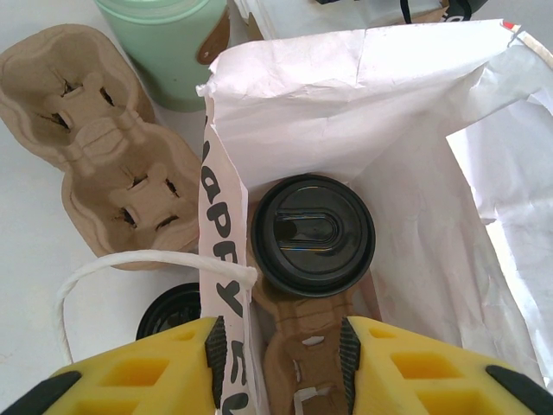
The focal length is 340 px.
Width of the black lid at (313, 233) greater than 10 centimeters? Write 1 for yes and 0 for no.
0
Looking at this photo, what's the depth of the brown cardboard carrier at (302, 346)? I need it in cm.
About 31.2 centimeters
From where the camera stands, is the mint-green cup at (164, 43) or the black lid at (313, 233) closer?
The black lid
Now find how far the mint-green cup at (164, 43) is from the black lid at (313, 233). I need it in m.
About 0.192 meters
